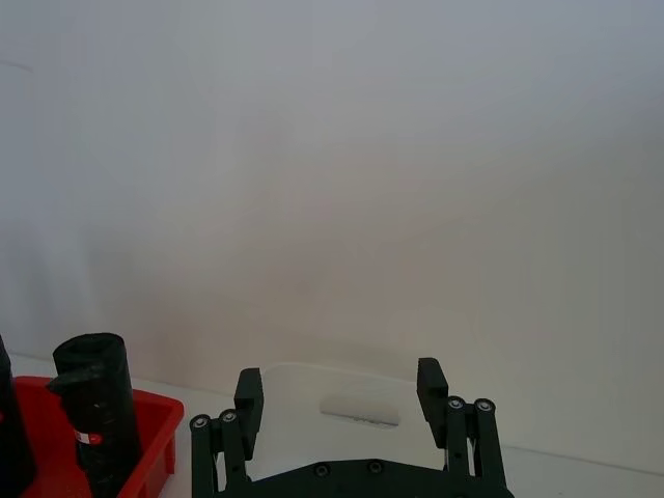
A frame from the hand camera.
How far away does the spot at (545,374) sit from the point where this was shot?
417mm.
Is the spot at (367,422) more than 200mm from where the picture was taken? (yes/no)
yes
What's the range from the camera to the spot at (63,33)?
It's about 364mm away.
Give me the depth of the spot at (219,28).
It's about 344mm away.
From this vantage point, how far off is the spot at (335,372)?
The depth is 383mm.
